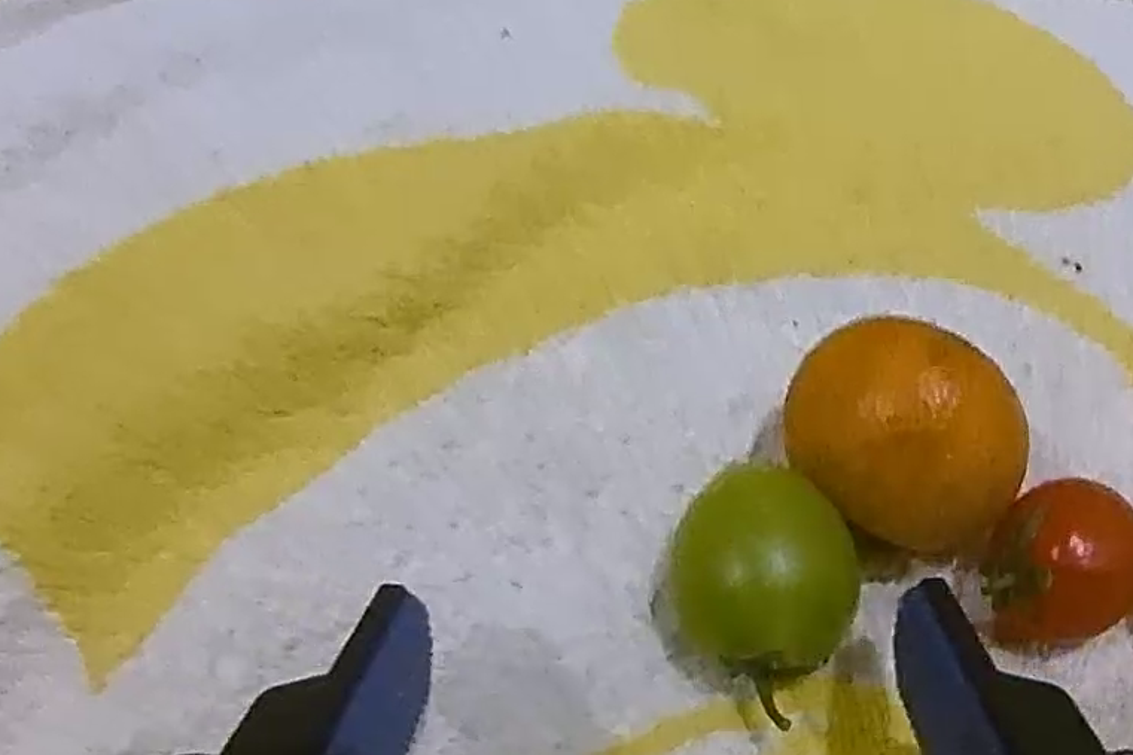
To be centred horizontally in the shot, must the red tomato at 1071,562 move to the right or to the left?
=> left
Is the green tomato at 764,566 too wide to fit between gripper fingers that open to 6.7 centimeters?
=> no
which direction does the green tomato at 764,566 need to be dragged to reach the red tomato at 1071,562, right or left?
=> right
